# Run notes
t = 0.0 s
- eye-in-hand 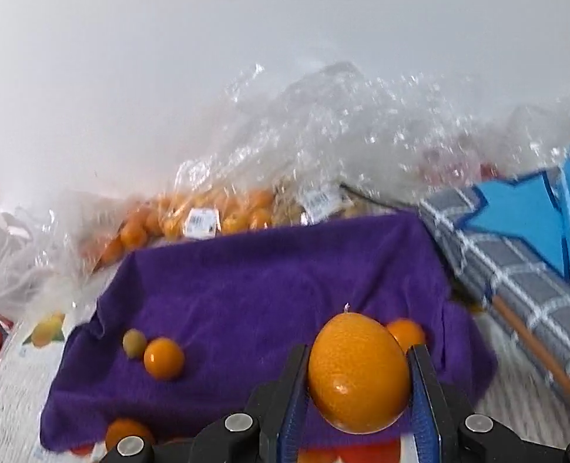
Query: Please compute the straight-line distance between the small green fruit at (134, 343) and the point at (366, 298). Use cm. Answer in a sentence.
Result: The segment joining the small green fruit at (134, 343) and the point at (366, 298) has a length of 21.3 centimeters.
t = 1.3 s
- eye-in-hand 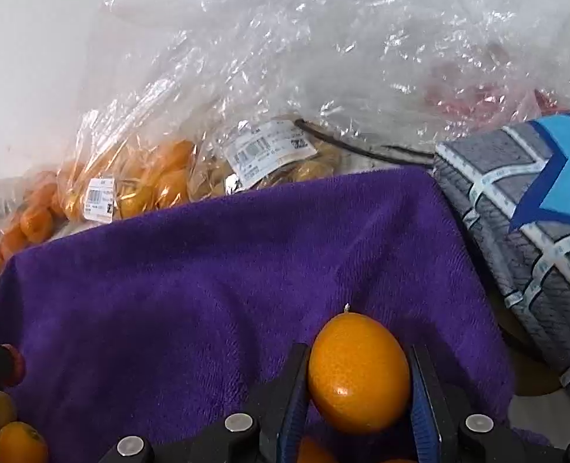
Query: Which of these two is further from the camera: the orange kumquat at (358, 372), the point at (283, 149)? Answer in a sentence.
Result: Depth comparison of the orange kumquat at (358, 372) and the point at (283, 149): the farther is the point at (283, 149).
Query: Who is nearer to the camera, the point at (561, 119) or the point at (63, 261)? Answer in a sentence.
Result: Measured from the camera, the closer of the point at (561, 119) and the point at (63, 261) is the point at (561, 119).
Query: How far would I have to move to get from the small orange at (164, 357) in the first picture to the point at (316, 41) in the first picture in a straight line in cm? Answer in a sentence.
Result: The distance separating the small orange at (164, 357) in the first picture and the point at (316, 41) in the first picture is roughly 40.4 centimeters.
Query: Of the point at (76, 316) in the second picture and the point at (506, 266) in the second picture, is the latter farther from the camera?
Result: Nope
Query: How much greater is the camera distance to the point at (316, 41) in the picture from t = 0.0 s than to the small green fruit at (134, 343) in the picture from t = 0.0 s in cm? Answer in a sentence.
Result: The additional distance from the camera to the point at (316, 41) in the picture from t = 0.0 s, beyond the small green fruit at (134, 343) in the picture from t = 0.0 s, is 12.8 centimeters.
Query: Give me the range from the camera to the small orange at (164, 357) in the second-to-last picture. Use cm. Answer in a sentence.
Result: Seen from the camera, the small orange at (164, 357) in the second-to-last picture lies at a depth of 26.7 centimeters.
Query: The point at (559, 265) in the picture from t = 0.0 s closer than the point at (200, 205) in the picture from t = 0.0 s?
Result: Yep
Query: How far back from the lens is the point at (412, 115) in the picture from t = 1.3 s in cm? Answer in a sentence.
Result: Measured from the camera, the point at (412, 115) in the picture from t = 1.3 s is 21.9 centimeters away.
